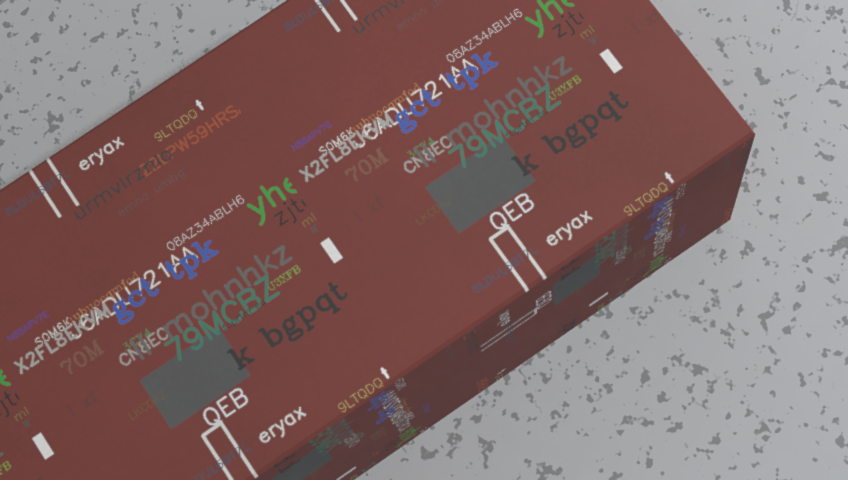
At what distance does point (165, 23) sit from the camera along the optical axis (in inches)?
18.26

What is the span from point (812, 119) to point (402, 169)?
118mm

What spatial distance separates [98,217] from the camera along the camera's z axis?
382 millimetres

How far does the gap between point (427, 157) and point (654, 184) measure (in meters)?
0.05

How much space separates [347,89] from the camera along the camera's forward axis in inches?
15.16

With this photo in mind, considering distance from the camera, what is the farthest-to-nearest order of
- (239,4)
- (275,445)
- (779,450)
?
(239,4)
(779,450)
(275,445)

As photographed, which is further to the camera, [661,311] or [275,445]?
[661,311]

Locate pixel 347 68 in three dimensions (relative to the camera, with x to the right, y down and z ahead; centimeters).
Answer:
(-1.6, -3.6, 38.6)

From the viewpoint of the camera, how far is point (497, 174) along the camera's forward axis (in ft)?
1.24

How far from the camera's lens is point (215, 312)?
37.4 cm

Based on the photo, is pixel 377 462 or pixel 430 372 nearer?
pixel 430 372

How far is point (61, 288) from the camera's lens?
378 millimetres

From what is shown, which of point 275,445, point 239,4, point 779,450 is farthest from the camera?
point 239,4

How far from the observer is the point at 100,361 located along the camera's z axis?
0.37 m

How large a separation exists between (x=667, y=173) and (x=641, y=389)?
7.3cm

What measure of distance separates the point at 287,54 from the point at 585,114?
64 millimetres

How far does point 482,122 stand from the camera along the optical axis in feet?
1.25

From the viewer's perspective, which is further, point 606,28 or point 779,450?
point 779,450

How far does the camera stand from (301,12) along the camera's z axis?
390mm

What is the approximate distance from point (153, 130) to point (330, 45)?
4.1cm

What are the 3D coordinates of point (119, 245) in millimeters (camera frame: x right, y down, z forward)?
(-63, 1, 380)

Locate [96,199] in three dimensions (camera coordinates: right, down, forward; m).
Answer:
(-0.068, -0.008, 0.383)

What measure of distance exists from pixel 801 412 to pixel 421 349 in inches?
4.17
